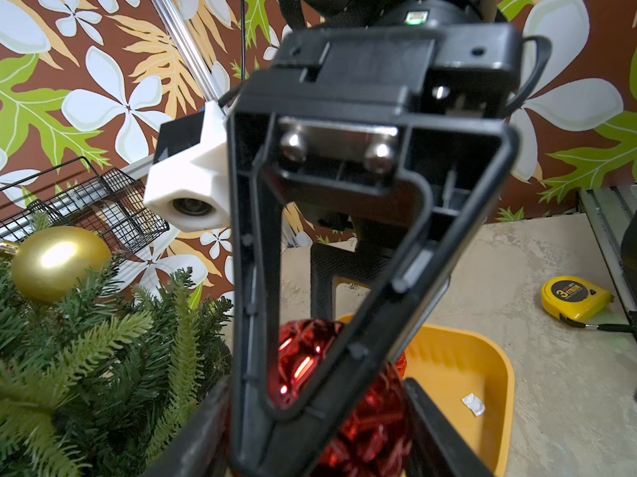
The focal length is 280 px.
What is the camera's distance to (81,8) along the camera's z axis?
547 millimetres

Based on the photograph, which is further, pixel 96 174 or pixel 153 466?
pixel 96 174

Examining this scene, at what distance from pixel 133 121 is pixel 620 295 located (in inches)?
34.63

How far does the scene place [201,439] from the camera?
0.064 m

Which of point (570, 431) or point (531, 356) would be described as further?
point (531, 356)

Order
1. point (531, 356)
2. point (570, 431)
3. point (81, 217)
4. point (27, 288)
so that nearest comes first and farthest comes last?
point (27, 288) < point (570, 431) < point (531, 356) < point (81, 217)

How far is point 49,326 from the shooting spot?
0.185 m

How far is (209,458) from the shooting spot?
62mm

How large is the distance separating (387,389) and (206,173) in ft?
0.330

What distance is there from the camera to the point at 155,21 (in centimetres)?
66.6

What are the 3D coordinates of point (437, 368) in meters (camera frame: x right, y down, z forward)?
(0.155, 0.159, 0.363)

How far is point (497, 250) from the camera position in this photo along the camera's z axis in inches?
19.41

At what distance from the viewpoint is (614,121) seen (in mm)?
438

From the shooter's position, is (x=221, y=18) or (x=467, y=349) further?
(x=221, y=18)

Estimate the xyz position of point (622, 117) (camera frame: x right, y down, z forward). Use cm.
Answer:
(47.4, -17.7, 43.1)

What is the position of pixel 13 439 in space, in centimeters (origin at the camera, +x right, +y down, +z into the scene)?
(-16.5, 10.1, 14.9)

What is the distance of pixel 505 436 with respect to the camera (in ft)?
0.756

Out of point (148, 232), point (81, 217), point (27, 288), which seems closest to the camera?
point (27, 288)

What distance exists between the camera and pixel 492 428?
0.283 metres

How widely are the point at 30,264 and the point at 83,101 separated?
1.678 ft

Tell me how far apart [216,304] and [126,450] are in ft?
0.387

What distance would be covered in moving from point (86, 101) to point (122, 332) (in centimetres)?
60.2

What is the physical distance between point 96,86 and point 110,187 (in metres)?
0.203
